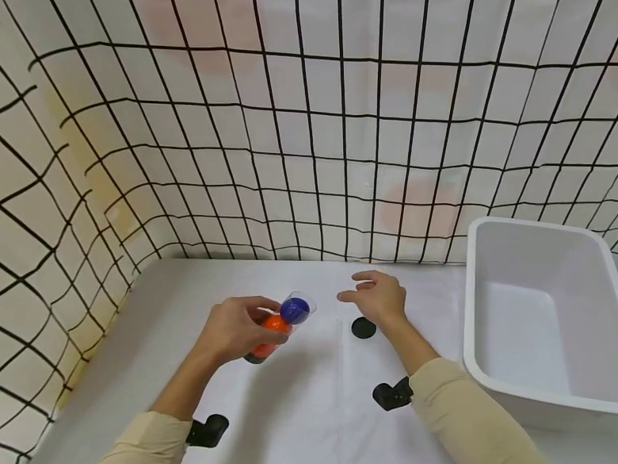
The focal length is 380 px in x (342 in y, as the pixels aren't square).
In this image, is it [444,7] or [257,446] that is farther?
[257,446]

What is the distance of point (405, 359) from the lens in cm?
45.5

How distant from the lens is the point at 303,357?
67.5cm

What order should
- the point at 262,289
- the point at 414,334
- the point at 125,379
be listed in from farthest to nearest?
1. the point at 262,289
2. the point at 125,379
3. the point at 414,334

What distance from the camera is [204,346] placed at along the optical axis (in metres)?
0.463

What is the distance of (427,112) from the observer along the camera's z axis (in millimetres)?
526

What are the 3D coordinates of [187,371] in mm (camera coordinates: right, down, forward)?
(-127, 165, 435)

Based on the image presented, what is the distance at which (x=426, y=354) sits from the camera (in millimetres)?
445

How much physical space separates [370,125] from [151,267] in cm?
57.8

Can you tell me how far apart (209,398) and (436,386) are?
391mm

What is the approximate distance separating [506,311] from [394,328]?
1.155ft

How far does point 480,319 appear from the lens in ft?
2.079

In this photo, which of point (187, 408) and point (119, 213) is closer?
point (187, 408)

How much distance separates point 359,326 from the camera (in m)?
0.686

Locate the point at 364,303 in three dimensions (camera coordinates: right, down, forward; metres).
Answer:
(0.077, 0.111, 0.526)

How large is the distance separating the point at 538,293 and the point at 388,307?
0.389 meters

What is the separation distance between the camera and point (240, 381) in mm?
652

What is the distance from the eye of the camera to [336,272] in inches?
31.42

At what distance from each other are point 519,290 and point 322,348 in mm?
402

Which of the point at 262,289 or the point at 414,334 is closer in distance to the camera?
the point at 414,334

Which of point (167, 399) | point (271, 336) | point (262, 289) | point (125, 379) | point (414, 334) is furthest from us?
point (262, 289)

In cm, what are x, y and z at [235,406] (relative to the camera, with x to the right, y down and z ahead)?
(-11.3, 30.3, 62.8)

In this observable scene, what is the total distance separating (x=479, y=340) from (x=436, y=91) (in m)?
0.455
